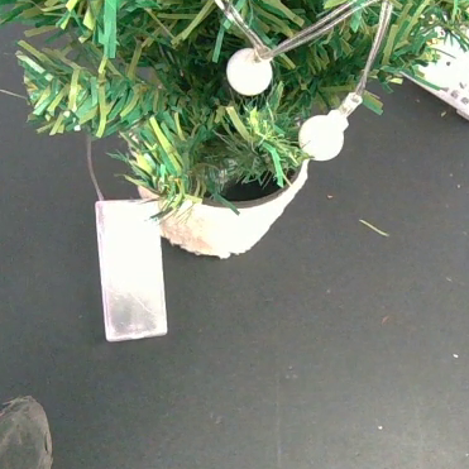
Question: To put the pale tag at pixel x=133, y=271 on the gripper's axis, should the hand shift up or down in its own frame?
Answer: down

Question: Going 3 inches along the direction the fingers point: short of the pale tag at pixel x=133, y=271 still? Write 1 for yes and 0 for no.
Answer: 1

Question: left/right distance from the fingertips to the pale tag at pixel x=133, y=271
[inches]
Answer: 3.3 inches left

